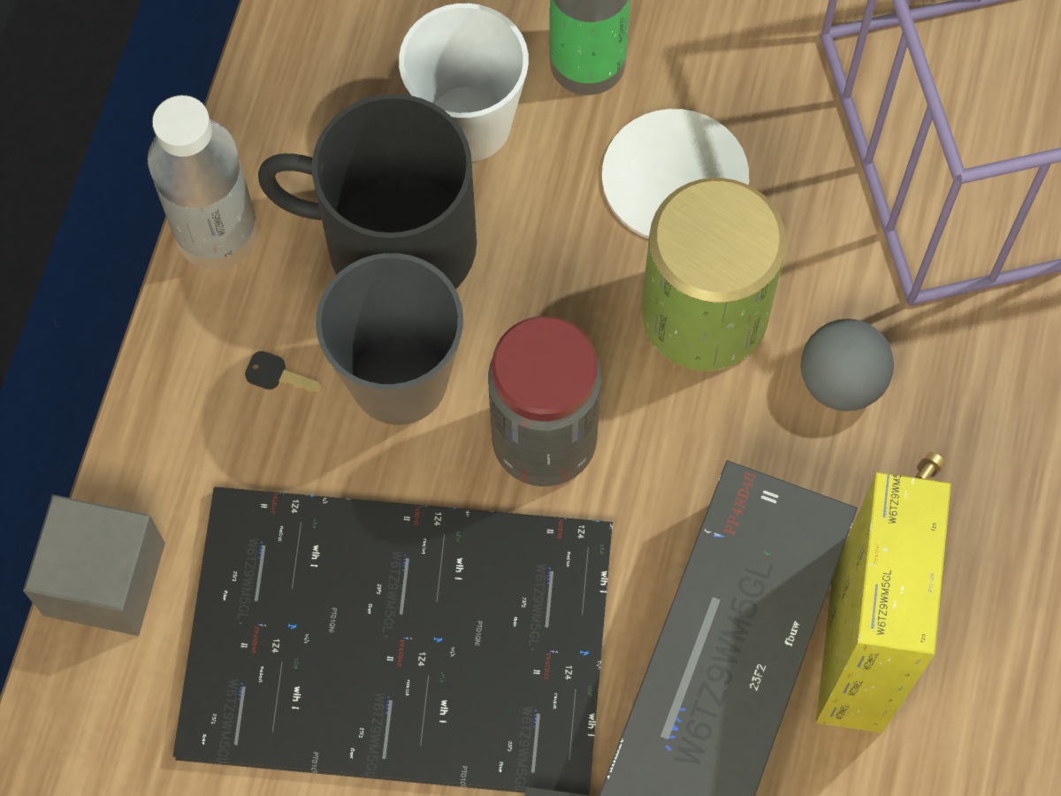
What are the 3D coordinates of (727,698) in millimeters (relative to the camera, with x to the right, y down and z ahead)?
(102, 155, 1162)

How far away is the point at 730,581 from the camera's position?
118.4 cm

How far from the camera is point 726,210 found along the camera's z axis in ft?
3.993

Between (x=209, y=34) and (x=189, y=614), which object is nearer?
(x=189, y=614)

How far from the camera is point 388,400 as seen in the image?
1.230m

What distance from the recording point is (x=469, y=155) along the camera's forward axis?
1.238 m

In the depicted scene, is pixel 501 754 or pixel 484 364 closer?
pixel 501 754

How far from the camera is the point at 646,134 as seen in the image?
4.436ft

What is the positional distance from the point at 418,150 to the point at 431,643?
0.944 feet

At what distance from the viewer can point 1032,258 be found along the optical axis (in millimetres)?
1326

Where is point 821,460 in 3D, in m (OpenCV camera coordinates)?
(0.166, 0.036, 1.283)

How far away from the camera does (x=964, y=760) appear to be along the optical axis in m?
1.222

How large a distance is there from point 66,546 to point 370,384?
186 millimetres

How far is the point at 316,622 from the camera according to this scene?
48.84 inches

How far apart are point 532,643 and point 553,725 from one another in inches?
1.86

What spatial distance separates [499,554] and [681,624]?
0.419ft

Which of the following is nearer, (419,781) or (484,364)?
(419,781)
